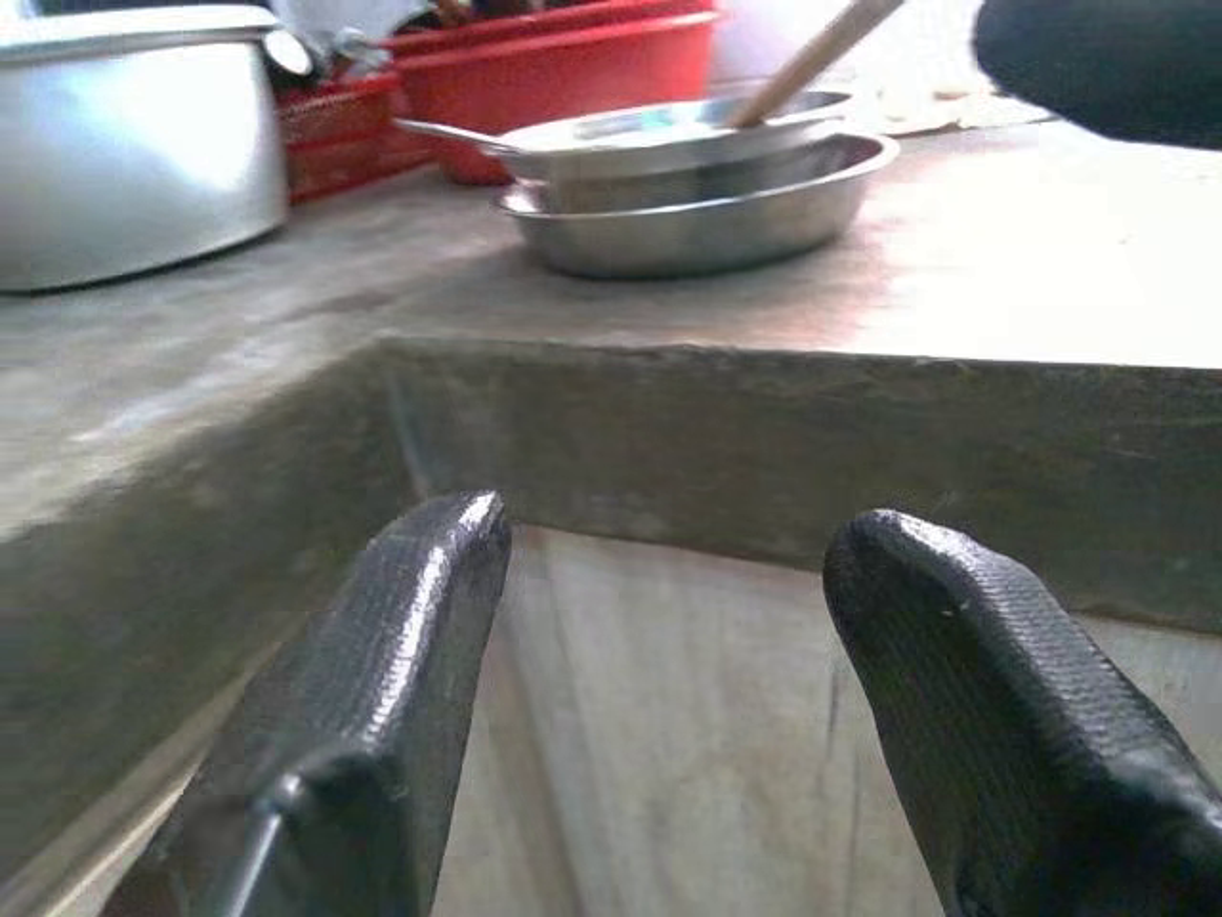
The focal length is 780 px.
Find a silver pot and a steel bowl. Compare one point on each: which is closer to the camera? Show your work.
Silver pot: pixel (138, 115), depth ≈ 40.4 cm
Steel bowl: pixel (707, 237), depth ≈ 27.9 cm
Compare the depths: 27.9 < 40.4
Closer: steel bowl
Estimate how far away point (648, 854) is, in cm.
44.1
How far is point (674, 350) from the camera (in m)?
0.239
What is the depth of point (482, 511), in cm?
9.2
